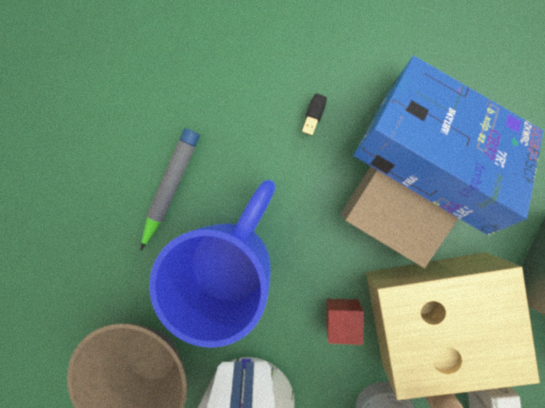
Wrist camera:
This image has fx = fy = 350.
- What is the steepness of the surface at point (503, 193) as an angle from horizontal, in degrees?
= 33
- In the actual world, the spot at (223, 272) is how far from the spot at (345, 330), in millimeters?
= 105
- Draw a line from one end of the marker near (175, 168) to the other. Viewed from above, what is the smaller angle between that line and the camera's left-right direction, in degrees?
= 65
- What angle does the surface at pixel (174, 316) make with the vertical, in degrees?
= 2
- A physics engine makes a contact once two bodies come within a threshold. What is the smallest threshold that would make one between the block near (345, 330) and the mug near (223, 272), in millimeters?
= 48
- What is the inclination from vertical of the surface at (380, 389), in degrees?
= 0
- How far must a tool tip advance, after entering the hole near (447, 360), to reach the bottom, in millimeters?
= 6
